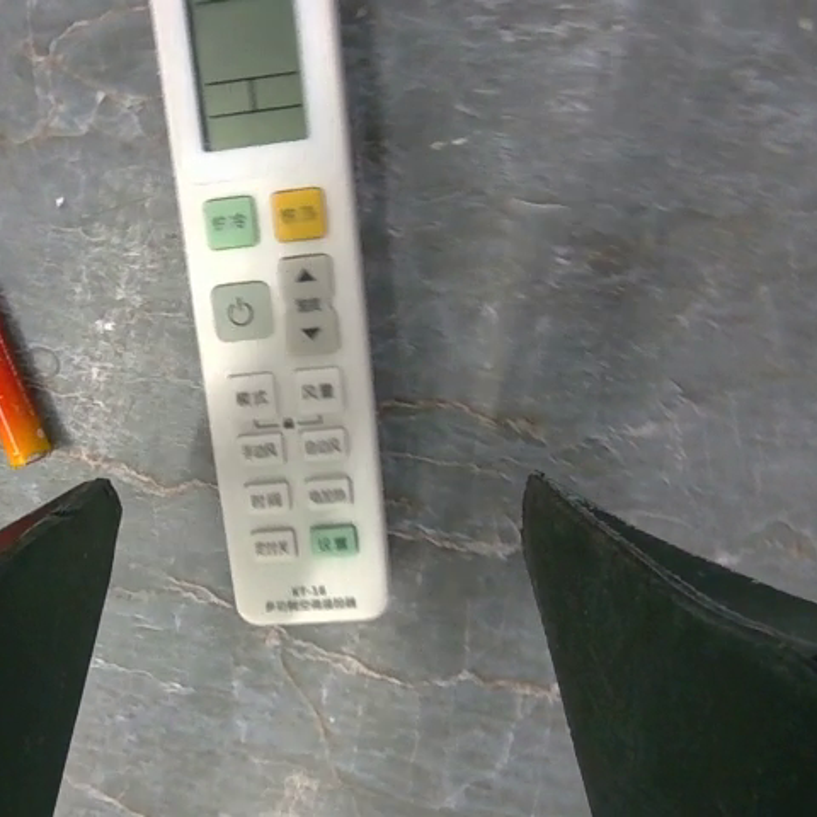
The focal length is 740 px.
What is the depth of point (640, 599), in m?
0.093
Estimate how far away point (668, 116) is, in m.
0.155
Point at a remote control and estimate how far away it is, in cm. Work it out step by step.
Location: (249, 51)
Edges: (194, 316), (363, 298)
Size in the image = sqrt((363 - 194)^2 + (316 - 298)^2) = 170 px
Physical size ≈ 3.6 cm
Distance from the camera = focal length * physical size / size in the image = 740 * 3.6 / 170 = 15.7 cm
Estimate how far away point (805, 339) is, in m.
0.162
